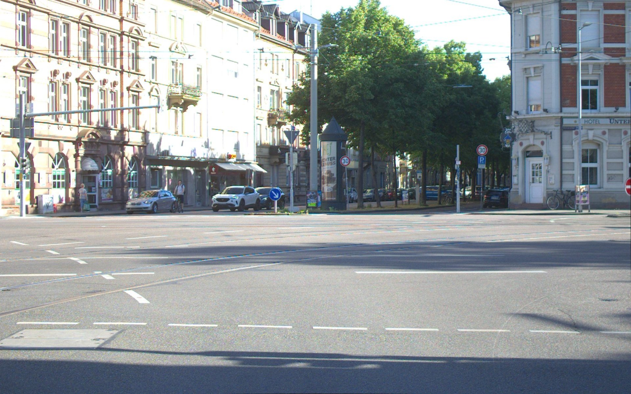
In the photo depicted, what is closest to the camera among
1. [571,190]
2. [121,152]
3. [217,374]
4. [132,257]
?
[217,374]

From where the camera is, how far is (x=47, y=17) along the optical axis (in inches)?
2482

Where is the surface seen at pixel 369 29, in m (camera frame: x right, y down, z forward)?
(3.42, -9.90, 68.40)

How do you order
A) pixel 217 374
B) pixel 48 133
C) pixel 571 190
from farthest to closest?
pixel 48 133, pixel 571 190, pixel 217 374

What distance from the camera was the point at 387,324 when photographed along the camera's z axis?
11189 mm

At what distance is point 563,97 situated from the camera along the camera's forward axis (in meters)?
57.6

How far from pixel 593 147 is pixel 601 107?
208 cm

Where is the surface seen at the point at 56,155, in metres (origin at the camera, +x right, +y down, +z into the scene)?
(-14.59, -2.12, 63.93)

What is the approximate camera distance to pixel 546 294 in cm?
1422

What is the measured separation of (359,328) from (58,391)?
162 inches

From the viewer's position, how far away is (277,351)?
9.42 metres

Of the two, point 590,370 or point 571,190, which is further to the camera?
point 571,190

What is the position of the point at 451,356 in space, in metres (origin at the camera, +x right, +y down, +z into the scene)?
(1.15, 1.36, 9.38)

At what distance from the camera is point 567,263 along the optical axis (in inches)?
748

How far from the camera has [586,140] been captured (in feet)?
189

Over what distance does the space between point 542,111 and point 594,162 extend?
3.81 metres

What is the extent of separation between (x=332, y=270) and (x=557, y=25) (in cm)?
4338

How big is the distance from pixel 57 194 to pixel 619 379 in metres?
57.2

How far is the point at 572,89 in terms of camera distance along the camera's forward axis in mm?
57524

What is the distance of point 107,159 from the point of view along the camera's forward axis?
69830 mm

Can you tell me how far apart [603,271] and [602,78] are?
138 ft

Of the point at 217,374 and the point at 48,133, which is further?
the point at 48,133
